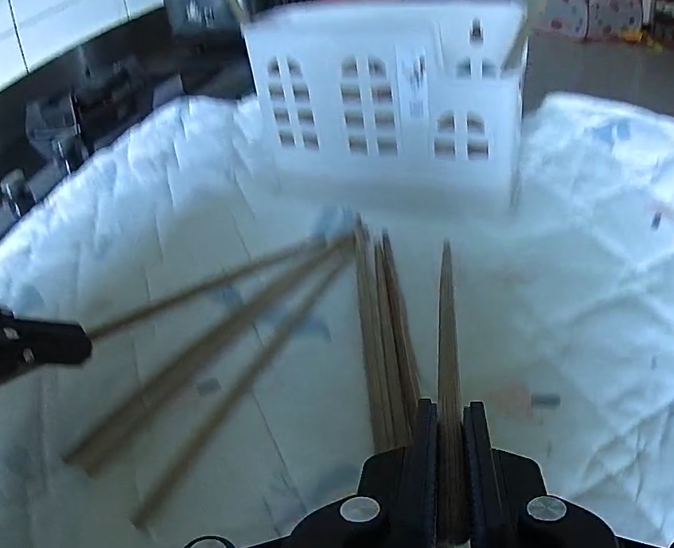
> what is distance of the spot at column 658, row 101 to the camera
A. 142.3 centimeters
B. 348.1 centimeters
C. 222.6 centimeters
C.
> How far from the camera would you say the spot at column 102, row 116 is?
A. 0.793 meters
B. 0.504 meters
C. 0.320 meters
A.
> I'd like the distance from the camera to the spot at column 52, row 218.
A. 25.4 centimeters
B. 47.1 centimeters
B.
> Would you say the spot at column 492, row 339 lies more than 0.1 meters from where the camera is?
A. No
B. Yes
B.
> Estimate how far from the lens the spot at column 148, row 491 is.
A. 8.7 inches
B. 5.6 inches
A.
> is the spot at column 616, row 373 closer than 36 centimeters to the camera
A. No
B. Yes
B.
